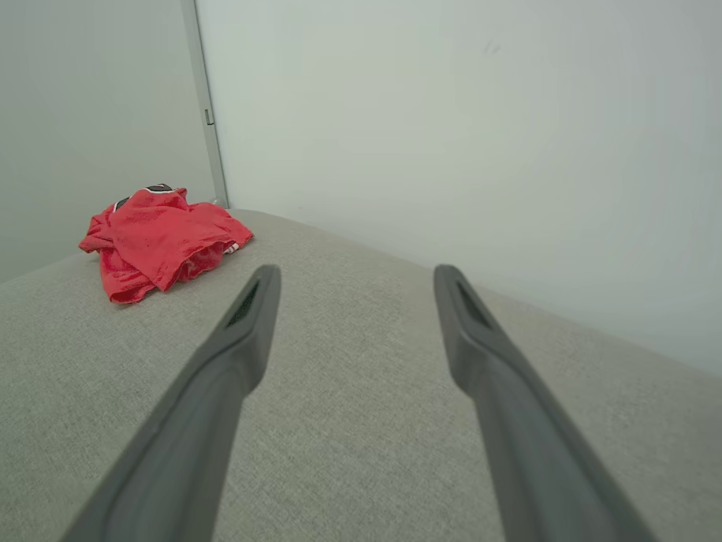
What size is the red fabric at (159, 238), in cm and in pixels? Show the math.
Physical size ≈ 16.8 cm
Edges: (100, 271), (217, 206)
Apparent size = √((217 − 100)² + (271 − 206)²) = 134 px
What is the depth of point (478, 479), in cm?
23.5
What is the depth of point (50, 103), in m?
0.69
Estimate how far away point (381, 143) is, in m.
0.66
